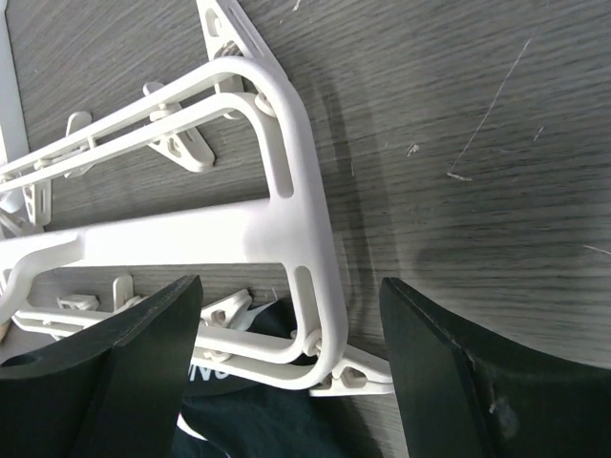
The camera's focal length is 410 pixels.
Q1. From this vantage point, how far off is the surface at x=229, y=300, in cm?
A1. Roughly 21.1 centimetres from the viewpoint.

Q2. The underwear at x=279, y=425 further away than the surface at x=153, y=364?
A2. yep

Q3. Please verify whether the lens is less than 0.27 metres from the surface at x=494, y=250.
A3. yep

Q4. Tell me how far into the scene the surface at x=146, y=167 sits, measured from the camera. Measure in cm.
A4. Around 24.7 centimetres.

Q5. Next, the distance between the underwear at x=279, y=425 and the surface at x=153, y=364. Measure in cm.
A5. Straight line: 13.4 centimetres.

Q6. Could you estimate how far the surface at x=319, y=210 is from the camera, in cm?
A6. About 14.8 centimetres.

